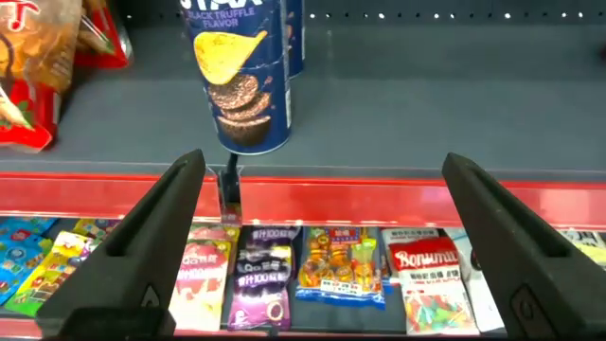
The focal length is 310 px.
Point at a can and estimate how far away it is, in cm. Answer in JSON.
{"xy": [237, 27], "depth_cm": 19.0}
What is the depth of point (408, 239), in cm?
63.6
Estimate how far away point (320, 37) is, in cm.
42.0
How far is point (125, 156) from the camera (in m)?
0.270
